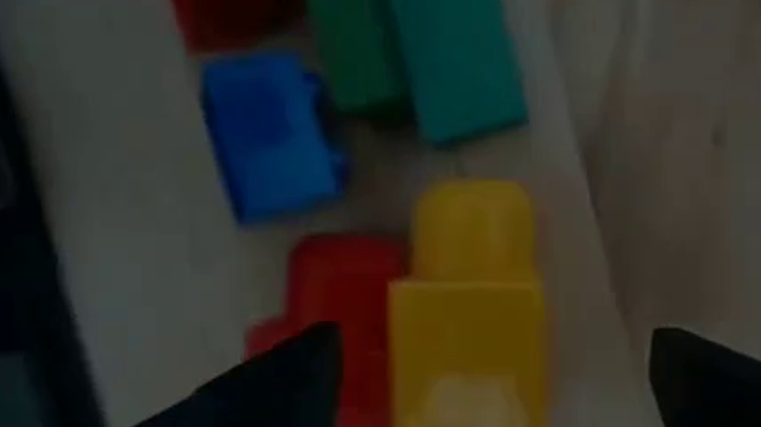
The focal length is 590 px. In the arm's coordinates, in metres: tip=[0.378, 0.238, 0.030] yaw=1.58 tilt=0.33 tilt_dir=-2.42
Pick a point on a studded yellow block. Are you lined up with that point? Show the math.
Studded yellow block: at (469, 322)
Spot straight below the gripper: (508, 342)
Offset right in the picture ~ -0.007 m
Offset up in the picture ~ 0.003 m
Picture right, in the arm's axes = (cos(yaw), sin(yaw)) = (cos(1.58), sin(1.58)) = (-0.009, 1.000)
Picture up, in the arm's axes = (-sin(yaw), cos(yaw)) = (-1.000, -0.009)
Move = offset right * picture right + offset up * picture up = -0.007 * (-0.009, 1.000) + 0.003 * (-1.000, -0.009) = (-0.003, -0.007) m
Target = tip + move = (0.378, 0.238) + (-0.003, -0.007) = (0.375, 0.231) m
Length of the move = sqrt((-0.003)**2 + (-0.007)**2) = 0.008 m
Lined up (within 0.02 m)? 0.008 < 0.02, so yes
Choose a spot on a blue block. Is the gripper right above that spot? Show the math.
Blue block: at (282, 164)
Spot straight below the gripper: (508, 342)
Offset right in the picture ~ -0.047 m
Offset up in the picture ~ 0.033 m
Picture right, in the arm's axes = (cos(yaw), sin(yaw)) = (cos(1.58), sin(1.58)) = (-0.009, 1.000)
Picture up, in the arm's axes = (-sin(yaw), cos(yaw)) = (-1.000, -0.009)
Move = offset right * picture right + offset up * picture up = -0.047 * (-0.009, 1.000) + 0.033 * (-1.000, -0.009) = (-0.033, -0.047) m
Target = tip + move = (0.378, 0.238) + (-0.033, -0.047) = (0.345, 0.191) m
Length of the move = sqrt((-0.033)**2 + (-0.047)**2) = 0.057 m
Lined up (within 0.02 m)? 0.057 >= 0.02, so no
